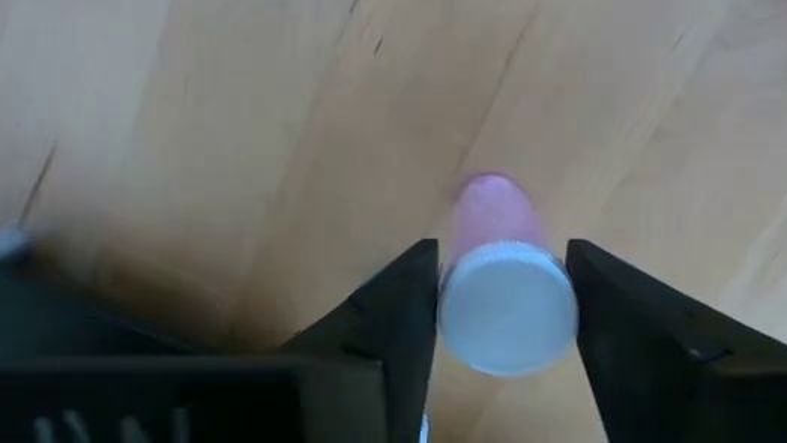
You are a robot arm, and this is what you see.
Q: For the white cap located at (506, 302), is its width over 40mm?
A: No
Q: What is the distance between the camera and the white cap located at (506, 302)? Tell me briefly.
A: Around 90mm.
